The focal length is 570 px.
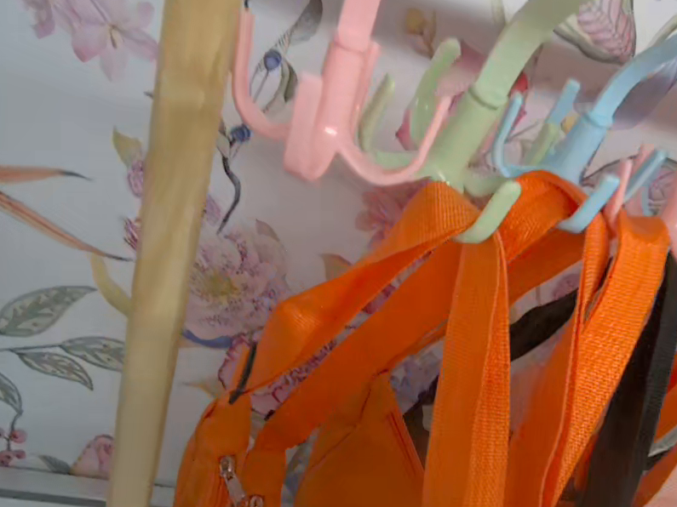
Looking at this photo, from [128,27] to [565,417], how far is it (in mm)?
351

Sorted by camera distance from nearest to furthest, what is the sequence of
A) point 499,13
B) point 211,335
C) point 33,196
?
point 499,13 < point 33,196 < point 211,335

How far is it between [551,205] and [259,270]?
0.328m

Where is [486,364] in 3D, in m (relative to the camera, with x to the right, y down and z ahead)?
(0.055, 0.038, 0.203)

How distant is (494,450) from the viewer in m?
0.208

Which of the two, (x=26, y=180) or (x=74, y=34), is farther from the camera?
(x=26, y=180)

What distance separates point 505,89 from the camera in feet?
0.649

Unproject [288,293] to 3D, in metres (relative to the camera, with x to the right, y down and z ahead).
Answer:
(-0.041, 0.033, 0.512)

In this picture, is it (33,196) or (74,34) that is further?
(33,196)

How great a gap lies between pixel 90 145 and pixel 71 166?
22 millimetres

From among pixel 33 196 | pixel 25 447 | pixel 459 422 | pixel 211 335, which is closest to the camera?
pixel 459 422

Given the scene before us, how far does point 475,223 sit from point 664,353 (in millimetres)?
116

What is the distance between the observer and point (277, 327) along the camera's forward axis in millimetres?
276

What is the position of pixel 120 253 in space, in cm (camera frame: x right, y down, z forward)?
(-17.1, 0.1, 48.5)

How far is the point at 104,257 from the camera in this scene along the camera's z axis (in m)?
0.487

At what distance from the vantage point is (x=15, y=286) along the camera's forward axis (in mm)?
496

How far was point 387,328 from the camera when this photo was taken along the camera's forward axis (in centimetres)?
27.6

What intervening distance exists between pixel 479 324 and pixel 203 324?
0.363m

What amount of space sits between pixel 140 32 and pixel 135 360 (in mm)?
268

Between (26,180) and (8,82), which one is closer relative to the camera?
(8,82)

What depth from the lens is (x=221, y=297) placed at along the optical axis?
51.2 centimetres

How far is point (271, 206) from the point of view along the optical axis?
469 mm

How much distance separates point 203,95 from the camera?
15.1 cm
